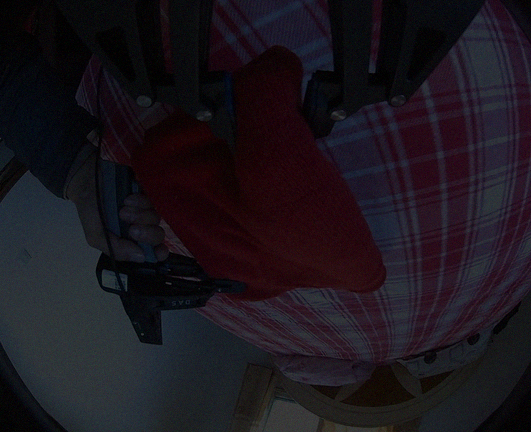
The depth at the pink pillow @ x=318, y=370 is 881 mm.
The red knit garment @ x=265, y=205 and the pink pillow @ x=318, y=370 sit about 1273 mm from each other.
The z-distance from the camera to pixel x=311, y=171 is 95 mm.
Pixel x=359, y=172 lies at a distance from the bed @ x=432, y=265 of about 221 mm.
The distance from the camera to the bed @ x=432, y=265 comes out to 240 mm.
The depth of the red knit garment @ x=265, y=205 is 105 mm.
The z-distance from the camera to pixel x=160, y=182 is 155 mm.
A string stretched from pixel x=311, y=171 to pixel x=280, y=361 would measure 1428 mm.
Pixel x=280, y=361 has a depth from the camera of 1061 mm.
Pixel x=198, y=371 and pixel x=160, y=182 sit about 2136 mm from each other.
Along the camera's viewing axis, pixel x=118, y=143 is 242 mm out.
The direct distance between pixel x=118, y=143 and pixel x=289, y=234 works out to 305 mm.
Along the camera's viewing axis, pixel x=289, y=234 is 114 mm out.
